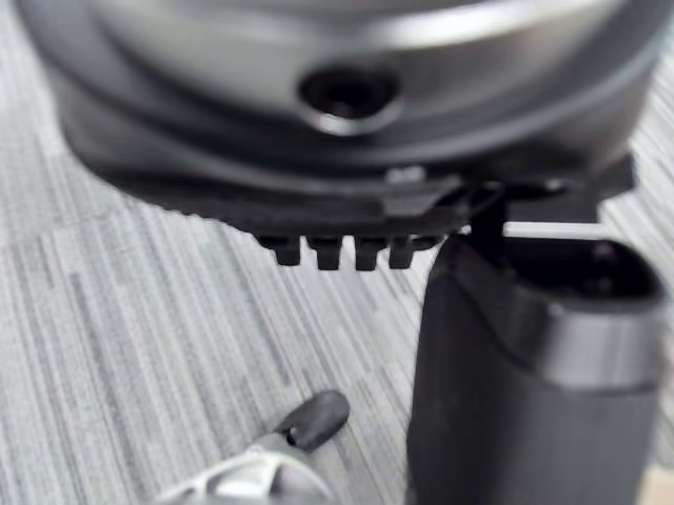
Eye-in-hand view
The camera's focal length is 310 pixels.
Which is the more distant of the spot at pixel 199,267 and the spot at pixel 421,68? -> The spot at pixel 199,267.
Tell me how far into the scene the spot at pixel 629,349 sits, measured from the camera. -> 0.035 meters.
Determine the additional camera distance of the spot at pixel 37,382 over the spot at pixel 658,44. -> 0.437 meters.
How far is the spot at pixel 585,66 from where the picture was taken? -> 0.043 meters.
Tell me how far into the scene the spot at pixel 492,400 sits, measured from the camera. -> 0.042 meters.
